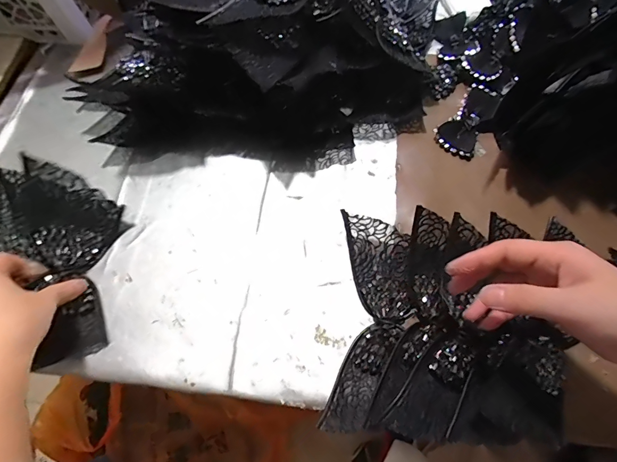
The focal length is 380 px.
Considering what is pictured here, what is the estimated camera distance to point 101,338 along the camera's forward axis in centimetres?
40.5

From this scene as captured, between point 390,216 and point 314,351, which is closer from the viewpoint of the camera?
point 314,351

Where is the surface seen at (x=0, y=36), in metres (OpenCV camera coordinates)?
(-0.431, -0.275, 0.582)

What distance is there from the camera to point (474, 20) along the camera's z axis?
0.496m

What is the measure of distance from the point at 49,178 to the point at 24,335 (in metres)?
0.178

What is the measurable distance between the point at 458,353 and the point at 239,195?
0.291 metres

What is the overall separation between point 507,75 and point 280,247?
367 millimetres

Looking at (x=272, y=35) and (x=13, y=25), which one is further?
(x=13, y=25)

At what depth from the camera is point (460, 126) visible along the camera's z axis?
442mm

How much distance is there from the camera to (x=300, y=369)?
1.192 feet

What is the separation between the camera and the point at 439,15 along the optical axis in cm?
54.0

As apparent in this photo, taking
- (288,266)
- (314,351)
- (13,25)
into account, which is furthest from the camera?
(13,25)

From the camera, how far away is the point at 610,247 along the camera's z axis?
360 mm

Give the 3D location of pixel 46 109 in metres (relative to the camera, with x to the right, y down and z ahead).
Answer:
(-0.341, -0.160, 0.535)

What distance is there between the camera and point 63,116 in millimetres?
530

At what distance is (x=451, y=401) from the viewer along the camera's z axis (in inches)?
12.19

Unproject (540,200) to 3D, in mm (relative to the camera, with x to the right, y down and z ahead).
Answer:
(265, -34, 405)

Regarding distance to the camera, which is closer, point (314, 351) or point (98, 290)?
point (314, 351)

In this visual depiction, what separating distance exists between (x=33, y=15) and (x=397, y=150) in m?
0.531

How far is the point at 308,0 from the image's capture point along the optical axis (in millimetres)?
402

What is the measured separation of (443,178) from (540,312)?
0.236 meters

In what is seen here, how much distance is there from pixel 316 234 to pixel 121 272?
0.692ft

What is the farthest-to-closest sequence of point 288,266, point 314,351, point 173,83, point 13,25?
point 13,25 > point 173,83 > point 288,266 > point 314,351
